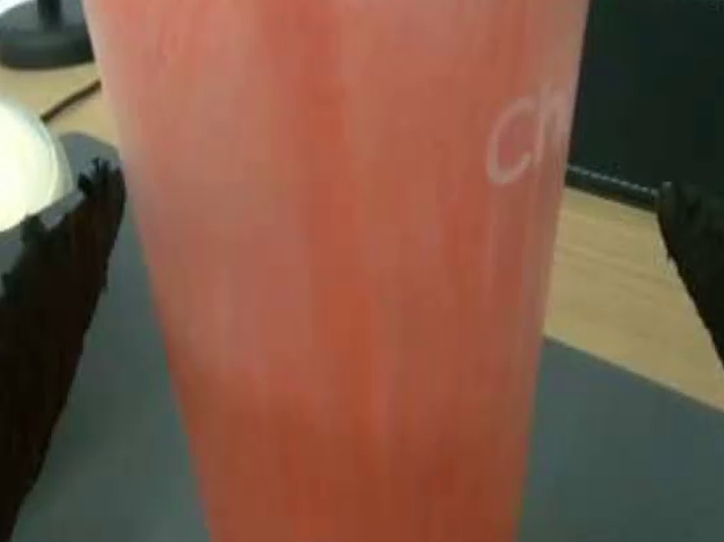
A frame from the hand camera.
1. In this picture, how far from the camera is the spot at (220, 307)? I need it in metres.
0.09 metres.
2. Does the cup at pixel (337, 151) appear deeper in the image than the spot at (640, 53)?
No.
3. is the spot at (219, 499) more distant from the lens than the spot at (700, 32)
No.
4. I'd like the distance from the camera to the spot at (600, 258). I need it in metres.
0.32 metres.
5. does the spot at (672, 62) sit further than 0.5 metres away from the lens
No.
